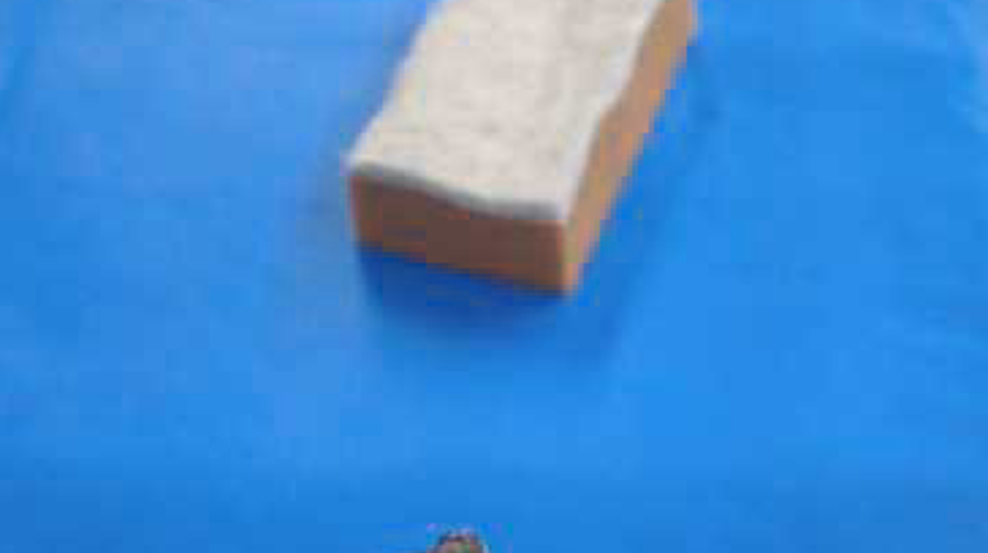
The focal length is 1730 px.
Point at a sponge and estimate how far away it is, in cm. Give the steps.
Position in the image: (492, 158)
Edge pixels: (416, 41), (639, 146)
Size in pixels = sqrt((639 - 416)**2 + (146 - 41)**2) = 246 px
Physical size ~ 6.1 cm
Distance from the camera = focal length * physical size / size in pixels = 1730 * 6.1 / 246 = 42.9 cm
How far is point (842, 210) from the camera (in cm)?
44.5
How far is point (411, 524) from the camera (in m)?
0.375
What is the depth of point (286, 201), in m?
0.434
